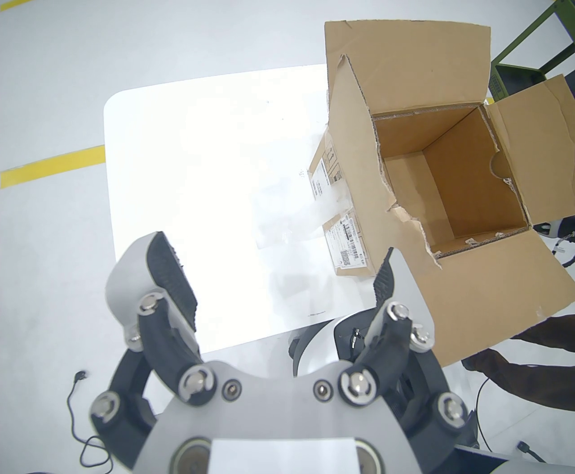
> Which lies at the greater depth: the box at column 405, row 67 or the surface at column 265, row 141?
The surface at column 265, row 141
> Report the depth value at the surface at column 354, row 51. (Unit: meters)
Approx. 0.281 meters
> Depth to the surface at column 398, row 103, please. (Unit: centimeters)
Approx. 32.5 centimeters
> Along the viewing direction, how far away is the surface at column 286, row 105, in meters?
Approx. 0.500 meters
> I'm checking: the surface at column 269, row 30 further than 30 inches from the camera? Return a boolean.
True
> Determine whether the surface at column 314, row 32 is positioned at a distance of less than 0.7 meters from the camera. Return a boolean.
False
